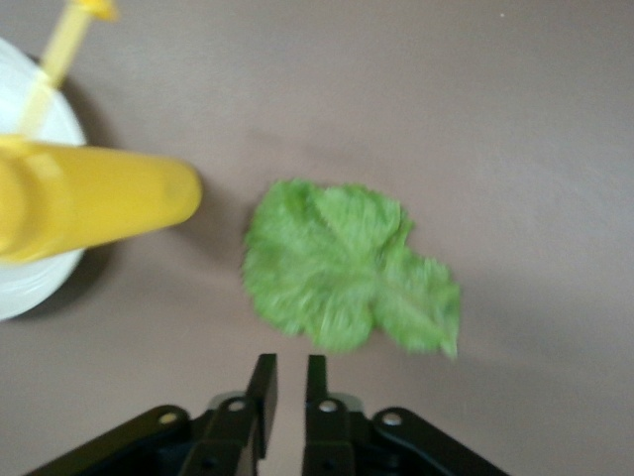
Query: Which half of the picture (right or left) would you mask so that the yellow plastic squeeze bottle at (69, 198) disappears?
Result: Left.
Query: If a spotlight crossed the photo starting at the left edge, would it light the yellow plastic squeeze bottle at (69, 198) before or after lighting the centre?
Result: Before.
